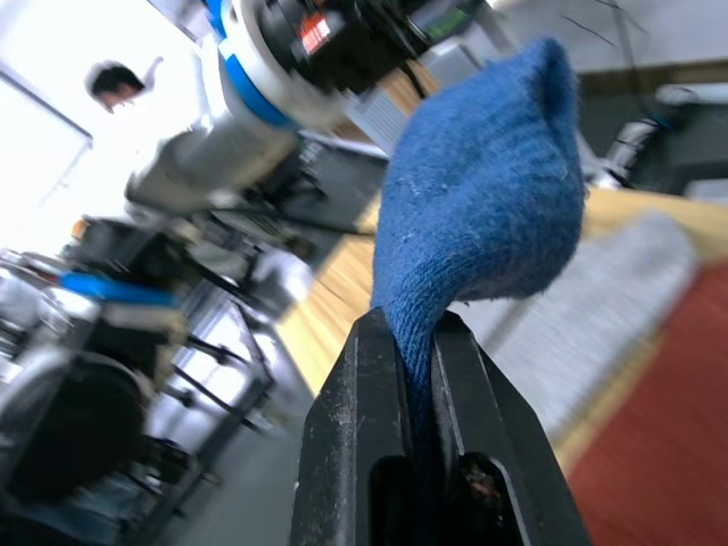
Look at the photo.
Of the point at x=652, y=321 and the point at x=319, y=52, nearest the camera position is the point at x=319, y=52.
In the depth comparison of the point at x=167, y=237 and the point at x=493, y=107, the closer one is the point at x=493, y=107.
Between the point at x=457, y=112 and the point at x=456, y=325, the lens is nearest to the point at x=456, y=325.
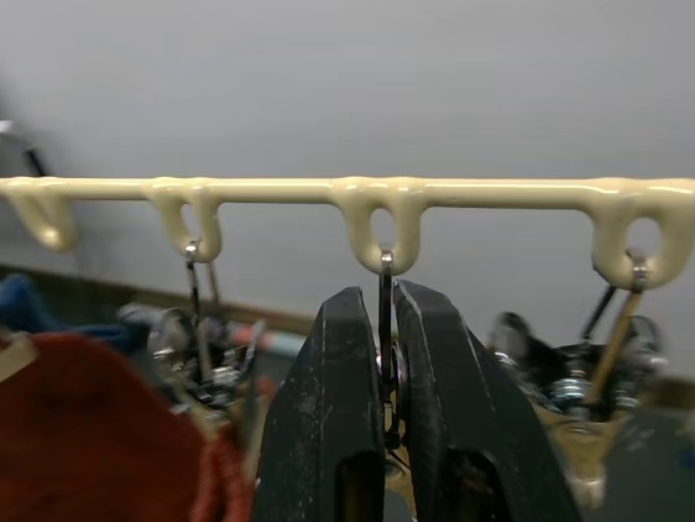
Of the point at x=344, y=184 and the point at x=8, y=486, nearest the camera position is the point at x=344, y=184.
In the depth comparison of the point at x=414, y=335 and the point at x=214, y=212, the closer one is the point at x=414, y=335.
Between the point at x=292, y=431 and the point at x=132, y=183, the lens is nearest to the point at x=292, y=431.
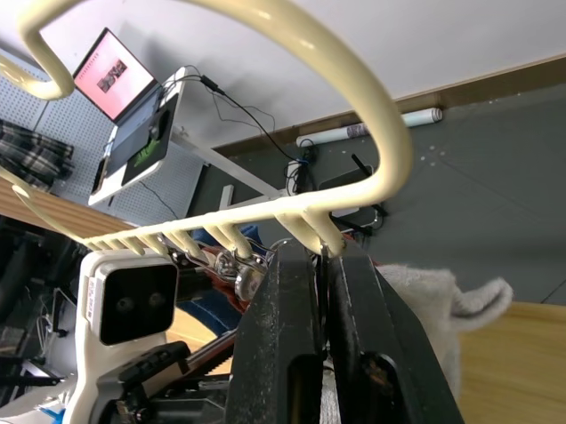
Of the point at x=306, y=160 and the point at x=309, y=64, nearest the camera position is the point at x=309, y=64.
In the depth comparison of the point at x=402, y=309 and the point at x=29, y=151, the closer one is the point at x=402, y=309.
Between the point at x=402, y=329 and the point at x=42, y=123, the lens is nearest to the point at x=402, y=329.
